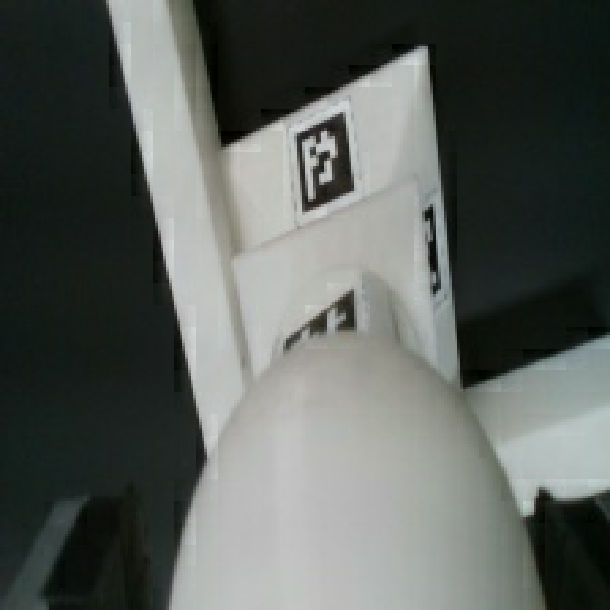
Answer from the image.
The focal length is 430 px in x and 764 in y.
**Question:** Does the spot at pixel (352,91) lie farther from the camera than the spot at pixel (74,401)? Yes or no?
**Answer:** no

**Question:** The spot at pixel (358,309) — depth? (Unit: centimetres) Just the number.
**Answer:** 10.8

**Question:** Say which is nearer to the lens: the spot at pixel (83,385) or the spot at pixel (284,200).
**Answer:** spot at pixel (284,200)

**Question:** How far does the camera sit from the spot at pixel (477,118)? (Unit: centimetres) Just the number.
**Answer:** 17.7

**Question:** Is distance camera to the spot at pixel (53,88) smaller than 30cm? Yes or no?
**Answer:** yes

**Question:** distance the spot at pixel (477,118) and the spot at pixel (352,91)
(Unit: centimetres) Just the number.
**Answer:** 5.3

